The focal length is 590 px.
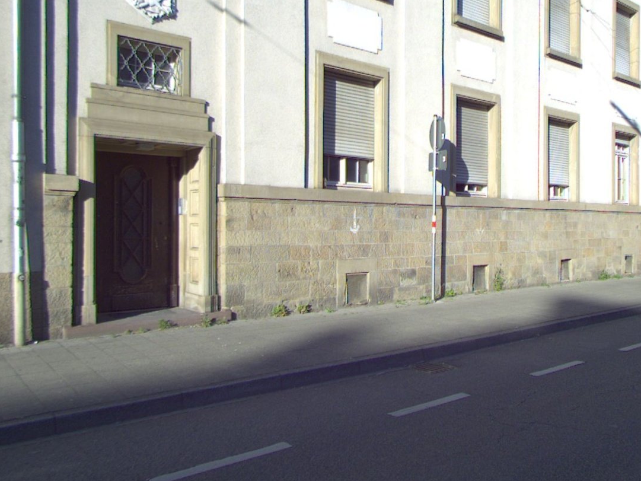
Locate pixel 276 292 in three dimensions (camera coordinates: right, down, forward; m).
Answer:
(-0.63, 0.74, 8.89)

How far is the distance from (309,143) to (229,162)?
1.45m

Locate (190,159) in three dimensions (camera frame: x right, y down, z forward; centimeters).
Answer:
(-187, -113, 869)

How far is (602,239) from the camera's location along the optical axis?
571 inches

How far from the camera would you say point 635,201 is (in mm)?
15490

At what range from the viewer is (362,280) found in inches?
396

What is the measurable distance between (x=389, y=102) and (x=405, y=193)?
1563 mm

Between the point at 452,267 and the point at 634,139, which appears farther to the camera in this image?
the point at 634,139

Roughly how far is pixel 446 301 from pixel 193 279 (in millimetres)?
4294

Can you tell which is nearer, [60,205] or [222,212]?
[60,205]

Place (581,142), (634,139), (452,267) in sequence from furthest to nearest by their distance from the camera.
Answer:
1. (634,139)
2. (581,142)
3. (452,267)

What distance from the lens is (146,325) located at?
7702 millimetres

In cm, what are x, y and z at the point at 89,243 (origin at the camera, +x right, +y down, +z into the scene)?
(-279, 3, 741)

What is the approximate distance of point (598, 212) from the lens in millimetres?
14384

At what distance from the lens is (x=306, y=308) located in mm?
9148

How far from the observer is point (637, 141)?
15870mm

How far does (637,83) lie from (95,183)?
14489 millimetres

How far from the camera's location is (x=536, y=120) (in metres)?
12.8

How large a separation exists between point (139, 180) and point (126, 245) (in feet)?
2.94

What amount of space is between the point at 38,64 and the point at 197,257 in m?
3.08

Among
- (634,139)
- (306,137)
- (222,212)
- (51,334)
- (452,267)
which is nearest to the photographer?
(51,334)

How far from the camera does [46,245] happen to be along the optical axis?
7.07 m

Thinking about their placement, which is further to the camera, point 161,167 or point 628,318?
point 628,318
